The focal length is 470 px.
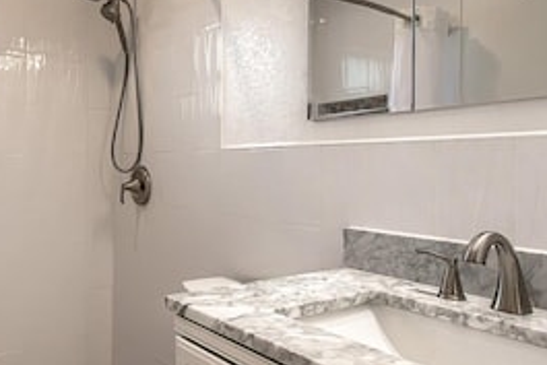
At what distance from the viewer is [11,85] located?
183 centimetres

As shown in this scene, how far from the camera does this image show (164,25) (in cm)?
185

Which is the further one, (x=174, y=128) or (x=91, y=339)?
(x=91, y=339)

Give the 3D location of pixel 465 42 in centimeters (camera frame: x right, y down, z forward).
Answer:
(37, -30, 107)

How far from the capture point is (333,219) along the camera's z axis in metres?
1.29

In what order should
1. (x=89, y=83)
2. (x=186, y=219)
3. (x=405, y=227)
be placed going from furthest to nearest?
(x=89, y=83) → (x=186, y=219) → (x=405, y=227)

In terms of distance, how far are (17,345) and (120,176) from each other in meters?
0.87

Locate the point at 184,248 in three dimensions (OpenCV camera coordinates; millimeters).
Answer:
(-361, 247, 1796)

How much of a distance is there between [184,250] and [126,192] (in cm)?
49

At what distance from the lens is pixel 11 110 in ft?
6.05

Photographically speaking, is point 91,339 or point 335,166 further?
point 91,339

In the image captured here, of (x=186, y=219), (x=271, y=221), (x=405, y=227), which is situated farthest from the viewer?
(x=186, y=219)

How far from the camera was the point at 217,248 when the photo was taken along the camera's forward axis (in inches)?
64.7

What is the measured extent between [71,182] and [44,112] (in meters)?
0.35

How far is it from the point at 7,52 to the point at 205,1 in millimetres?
912

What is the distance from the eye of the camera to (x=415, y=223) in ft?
3.72

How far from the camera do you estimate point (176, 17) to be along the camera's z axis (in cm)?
179

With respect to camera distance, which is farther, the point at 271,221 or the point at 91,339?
the point at 91,339

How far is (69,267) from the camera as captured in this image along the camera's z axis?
2.09m

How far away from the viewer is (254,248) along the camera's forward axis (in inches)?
59.3

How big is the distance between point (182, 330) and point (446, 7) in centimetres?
87

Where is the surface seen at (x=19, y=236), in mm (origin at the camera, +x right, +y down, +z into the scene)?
(-1133, 239, 1919)

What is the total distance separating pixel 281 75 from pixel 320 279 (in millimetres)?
618
